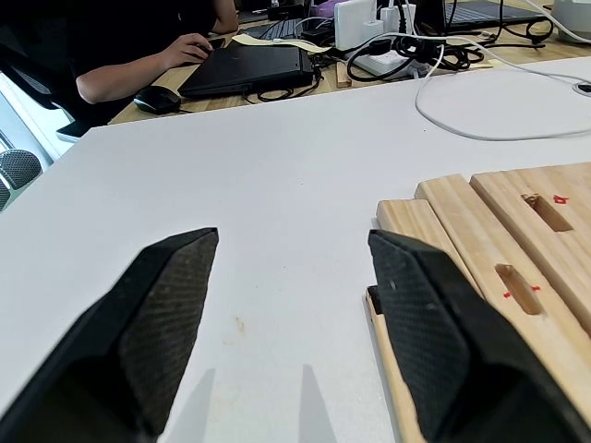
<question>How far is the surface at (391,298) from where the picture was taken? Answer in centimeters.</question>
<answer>I'd estimate 8.2 centimeters.</answer>
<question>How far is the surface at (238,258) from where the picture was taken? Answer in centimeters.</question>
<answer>I'd estimate 23.2 centimeters.</answer>
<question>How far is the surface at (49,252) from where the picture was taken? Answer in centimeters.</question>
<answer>I'd estimate 27.2 centimeters.</answer>
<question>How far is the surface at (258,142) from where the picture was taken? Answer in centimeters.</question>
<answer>I'd estimate 37.7 centimeters.</answer>
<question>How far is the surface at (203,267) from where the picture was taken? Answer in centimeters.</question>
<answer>I'd estimate 9.0 centimeters.</answer>
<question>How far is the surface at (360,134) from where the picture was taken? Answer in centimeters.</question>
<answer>I'd estimate 35.3 centimeters.</answer>
